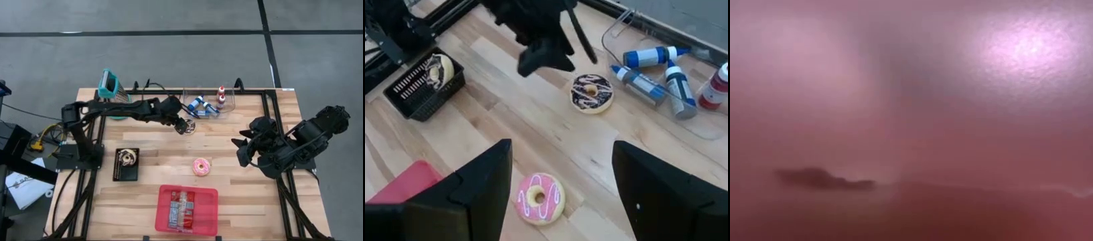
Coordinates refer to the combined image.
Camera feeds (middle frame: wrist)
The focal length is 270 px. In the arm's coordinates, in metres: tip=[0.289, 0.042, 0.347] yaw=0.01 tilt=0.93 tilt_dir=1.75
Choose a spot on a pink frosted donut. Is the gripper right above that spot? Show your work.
Pink frosted donut: at (539, 197)
Going straight down, the gripper lands at: (596, 238)
Error right in the image ≈ -0.084 m
Error up in the image ≈ 0.061 m
Image right, in the arm's axes = (cos(yaw), sin(yaw)) = (cos(0.01), sin(0.01)) = (1.000, 0.010)
Image up, in the arm's axes = (-sin(yaw), cos(yaw)) = (-0.010, 1.000)
Move = error right * image right + error up * image up = -0.084 * (1.000, 0.010) + 0.061 * (-0.010, 1.000) = (-0.085, 0.060) m
Target = tip + move = (0.289, 0.042) + (-0.085, 0.060) = (0.204, 0.102) m
Distance to move = sqrt((-0.085)^2 + 0.060^2) = 0.104 m
Lined up (within 0.02 m)? 0.104 >= 0.02, so no
